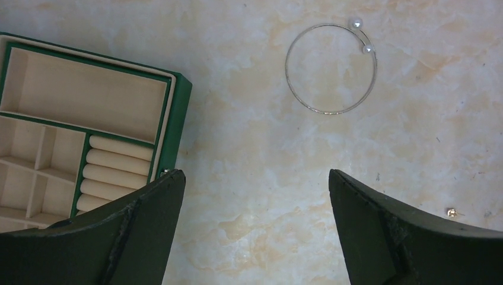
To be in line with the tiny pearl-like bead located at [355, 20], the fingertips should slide 12.1 centimetres right.
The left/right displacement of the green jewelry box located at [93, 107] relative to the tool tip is 15.8 centimetres left.
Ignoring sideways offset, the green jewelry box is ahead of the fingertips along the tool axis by 10.4 centimetres.
